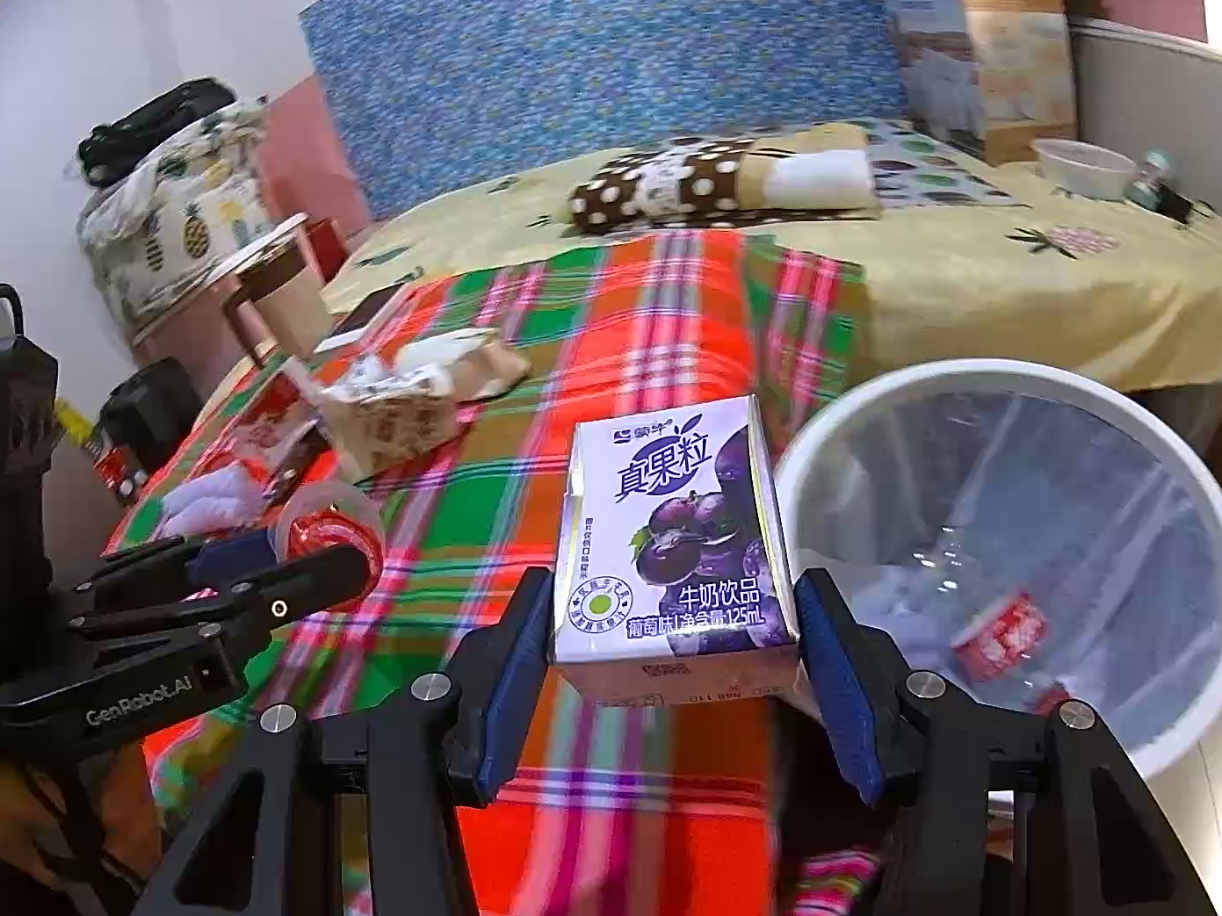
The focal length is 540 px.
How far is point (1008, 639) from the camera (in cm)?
24.7
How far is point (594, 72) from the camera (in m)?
1.163
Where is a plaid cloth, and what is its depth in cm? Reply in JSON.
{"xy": [622, 857], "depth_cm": 12.5}
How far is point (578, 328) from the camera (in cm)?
37.5
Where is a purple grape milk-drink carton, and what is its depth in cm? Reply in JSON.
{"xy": [676, 608], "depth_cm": 10.5}
